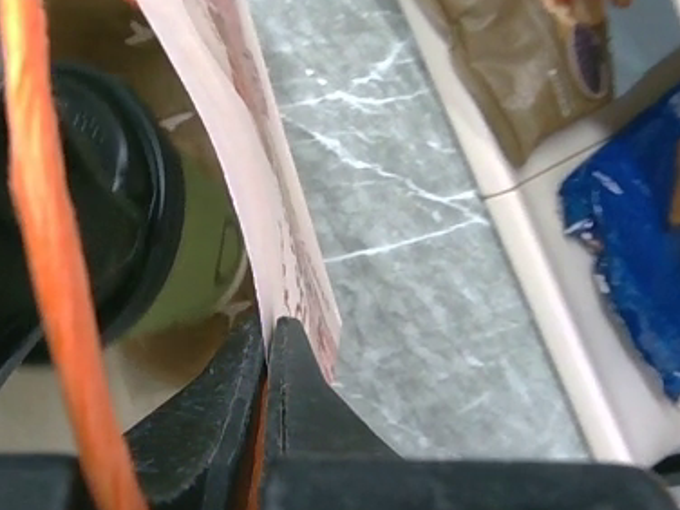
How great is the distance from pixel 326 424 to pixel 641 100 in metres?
0.49

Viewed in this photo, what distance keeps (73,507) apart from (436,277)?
0.47 m

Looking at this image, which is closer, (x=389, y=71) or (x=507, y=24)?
(x=507, y=24)

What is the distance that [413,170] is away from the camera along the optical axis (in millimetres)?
497

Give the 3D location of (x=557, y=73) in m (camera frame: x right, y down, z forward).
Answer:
(0.140, -0.117, 0.464)

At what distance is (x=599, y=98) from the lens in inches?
19.06

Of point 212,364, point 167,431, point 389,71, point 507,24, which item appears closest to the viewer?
point 167,431

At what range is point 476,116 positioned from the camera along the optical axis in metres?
0.48

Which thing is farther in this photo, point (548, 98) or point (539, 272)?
point (539, 272)

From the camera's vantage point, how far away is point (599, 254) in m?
0.49

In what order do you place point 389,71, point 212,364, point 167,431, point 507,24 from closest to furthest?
1. point 167,431
2. point 212,364
3. point 507,24
4. point 389,71

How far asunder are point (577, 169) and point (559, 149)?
2.0 cm

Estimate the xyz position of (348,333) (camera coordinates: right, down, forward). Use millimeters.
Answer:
(5, 52, 476)

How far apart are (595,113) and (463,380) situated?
21.0 centimetres

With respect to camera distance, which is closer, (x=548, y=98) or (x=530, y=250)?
(x=548, y=98)

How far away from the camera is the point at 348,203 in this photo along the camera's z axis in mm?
479

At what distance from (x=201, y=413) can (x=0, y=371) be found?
5.6cm

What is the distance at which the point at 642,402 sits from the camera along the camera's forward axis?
1.734 feet

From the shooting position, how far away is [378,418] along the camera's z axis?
0.48 m

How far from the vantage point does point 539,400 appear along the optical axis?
1.736ft

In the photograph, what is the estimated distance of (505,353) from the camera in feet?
1.71

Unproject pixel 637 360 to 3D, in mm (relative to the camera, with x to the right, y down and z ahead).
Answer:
(215, 77, 529)
